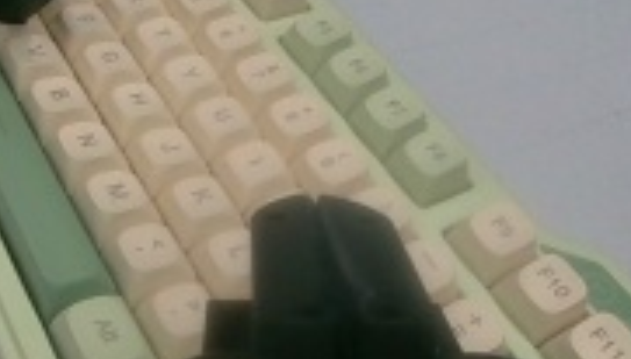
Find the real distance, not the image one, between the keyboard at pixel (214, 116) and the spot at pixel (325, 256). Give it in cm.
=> 12.1
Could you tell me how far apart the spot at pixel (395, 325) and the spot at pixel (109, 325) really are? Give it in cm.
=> 9.7
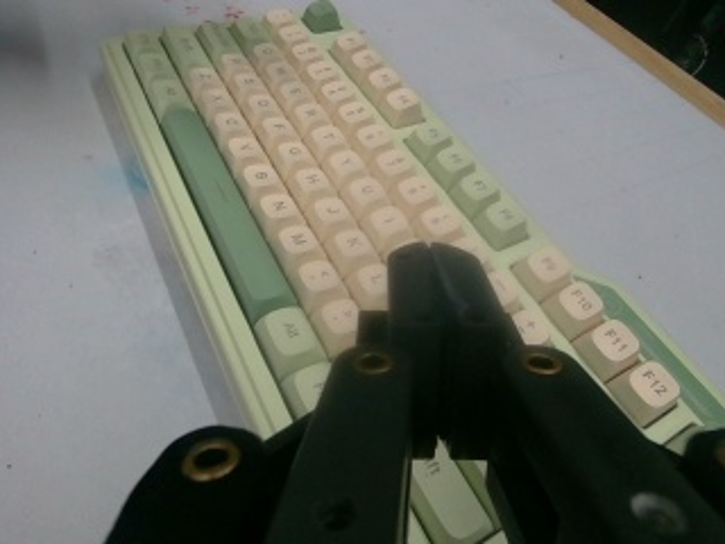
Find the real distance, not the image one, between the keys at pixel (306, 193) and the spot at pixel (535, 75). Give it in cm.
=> 25.3
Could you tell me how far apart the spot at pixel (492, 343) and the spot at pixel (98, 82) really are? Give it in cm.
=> 28.2
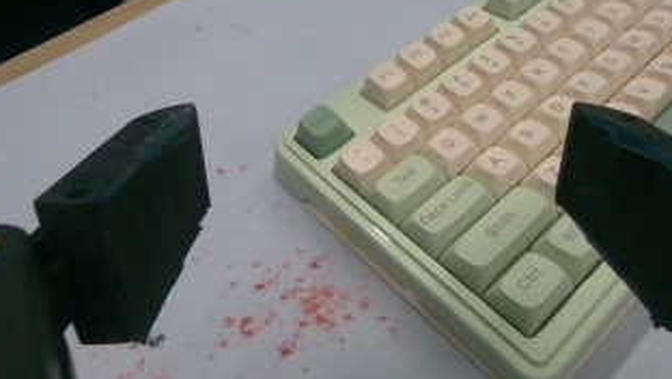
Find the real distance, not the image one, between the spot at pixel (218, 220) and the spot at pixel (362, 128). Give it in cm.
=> 8.2
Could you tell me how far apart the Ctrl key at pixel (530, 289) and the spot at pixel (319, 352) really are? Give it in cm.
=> 7.7
